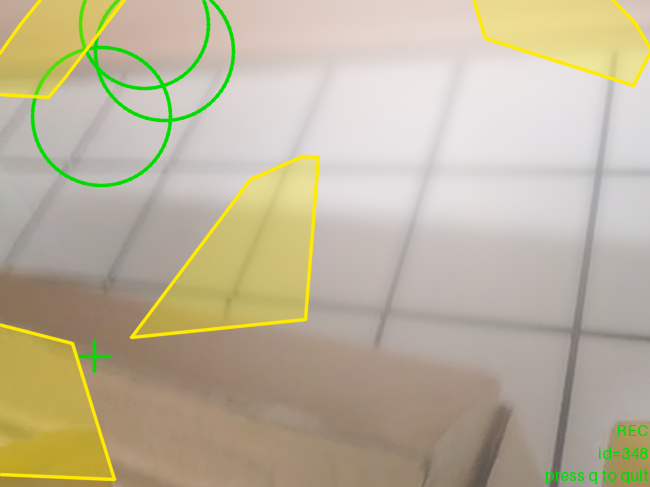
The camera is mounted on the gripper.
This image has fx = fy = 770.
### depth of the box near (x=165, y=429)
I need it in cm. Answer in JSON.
{"result_cm": 21.4}

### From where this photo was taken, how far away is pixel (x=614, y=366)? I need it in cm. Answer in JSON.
{"result_cm": 35.2}

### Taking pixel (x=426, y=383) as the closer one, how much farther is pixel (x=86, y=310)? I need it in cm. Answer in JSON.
{"result_cm": 6.2}

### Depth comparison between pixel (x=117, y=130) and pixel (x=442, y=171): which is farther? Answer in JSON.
{"result": "pixel (x=117, y=130)"}

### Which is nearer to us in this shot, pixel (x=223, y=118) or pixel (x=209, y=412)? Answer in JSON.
{"result": "pixel (x=209, y=412)"}

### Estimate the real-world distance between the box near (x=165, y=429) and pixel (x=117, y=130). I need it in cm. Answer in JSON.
{"result_cm": 43.3}

